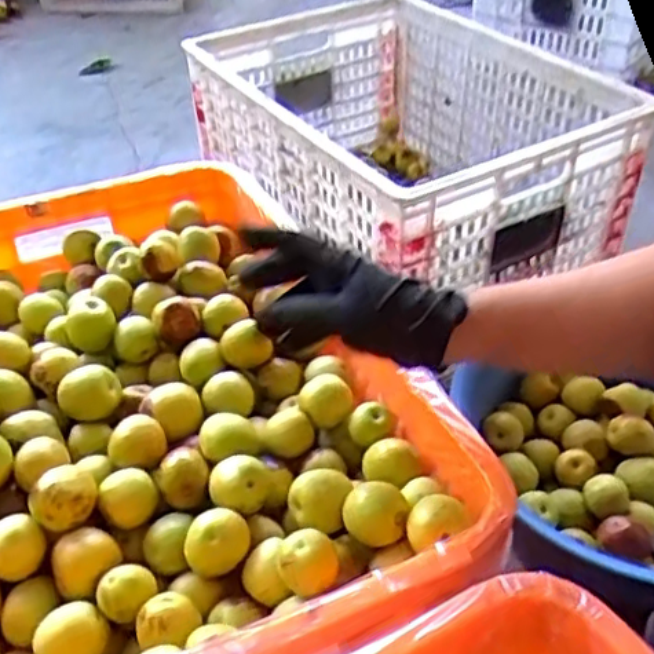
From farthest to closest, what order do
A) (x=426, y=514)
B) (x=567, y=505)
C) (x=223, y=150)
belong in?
(x=223, y=150), (x=567, y=505), (x=426, y=514)

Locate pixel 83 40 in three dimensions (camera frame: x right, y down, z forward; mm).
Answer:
(-583, -685, 1841)

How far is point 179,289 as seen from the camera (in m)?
0.697

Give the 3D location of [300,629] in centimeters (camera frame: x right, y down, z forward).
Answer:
(-1.4, 15.7, 40.5)

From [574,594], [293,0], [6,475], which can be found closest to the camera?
[574,594]

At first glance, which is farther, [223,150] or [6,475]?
[223,150]

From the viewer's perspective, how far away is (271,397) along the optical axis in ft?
2.070

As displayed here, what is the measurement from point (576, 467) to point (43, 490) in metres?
0.473

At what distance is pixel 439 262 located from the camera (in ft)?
2.708

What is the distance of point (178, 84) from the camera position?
1.656 m

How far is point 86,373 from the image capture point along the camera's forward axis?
59.1cm

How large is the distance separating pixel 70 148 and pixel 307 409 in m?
1.015

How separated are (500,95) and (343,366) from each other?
633mm

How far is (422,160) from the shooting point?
4.222 ft

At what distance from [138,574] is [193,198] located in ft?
1.390

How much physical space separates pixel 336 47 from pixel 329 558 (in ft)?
3.117

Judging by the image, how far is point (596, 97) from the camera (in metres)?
0.952

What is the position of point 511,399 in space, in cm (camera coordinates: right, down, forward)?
(19.1, 7.5, 80.7)

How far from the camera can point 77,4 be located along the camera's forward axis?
2.098 meters

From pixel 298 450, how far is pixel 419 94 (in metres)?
0.858

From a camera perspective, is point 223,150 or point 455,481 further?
point 223,150

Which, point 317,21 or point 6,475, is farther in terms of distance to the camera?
point 317,21

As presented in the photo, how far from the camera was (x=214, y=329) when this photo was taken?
650mm
